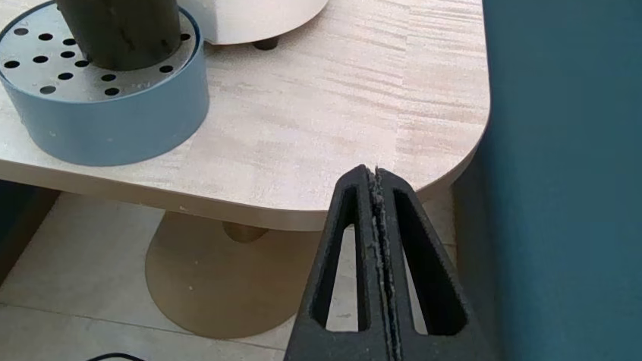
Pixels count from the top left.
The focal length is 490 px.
Measure the spot at pixel (x=111, y=39) to the spot at pixel (x=134, y=165), straight line. Use a full sentence. Answer: Taking depth into account, the spot at pixel (x=111, y=39) and the spot at pixel (x=134, y=165) are 0.075m apart.
What depth would a depth sensor at the camera report for the spot at pixel (x=410, y=15)? Use a full sentence. Answer: As far as I can tell, the spot at pixel (x=410, y=15) is 0.447m from the camera.
Distance from the spot at pixel (x=410, y=15) to the spot at pixel (x=218, y=240)? Use a full sentence. Answer: As the crow flies, the spot at pixel (x=218, y=240) to the spot at pixel (x=410, y=15) is 0.795m.
From the camera, how far is the spot at pixel (x=218, y=240)? Use a full sentence. Answer: The spot at pixel (x=218, y=240) lies at roughly 1.117m from the camera.
what is distance of the spot at pixel (x=134, y=165) to the camera
Use a full sentence. Answer: The range from the camera to the spot at pixel (x=134, y=165) is 0.303m.
Say the depth of the spot at pixel (x=111, y=39). Use a full sentence. Answer: The z-distance from the camera to the spot at pixel (x=111, y=39) is 0.272m.
